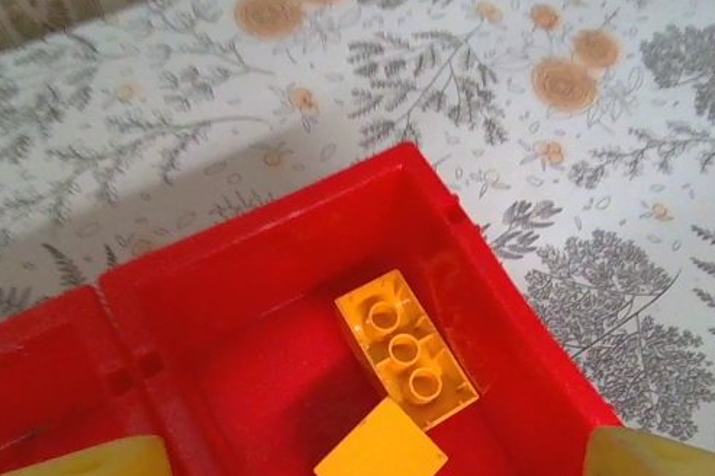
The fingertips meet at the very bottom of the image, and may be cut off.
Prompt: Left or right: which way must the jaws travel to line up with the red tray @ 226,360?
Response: Left.

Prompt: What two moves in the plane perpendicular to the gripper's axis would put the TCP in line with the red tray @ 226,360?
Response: 0.062 m left; 0.076 m down.

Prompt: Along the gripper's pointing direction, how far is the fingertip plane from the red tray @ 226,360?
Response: 0.130 m.

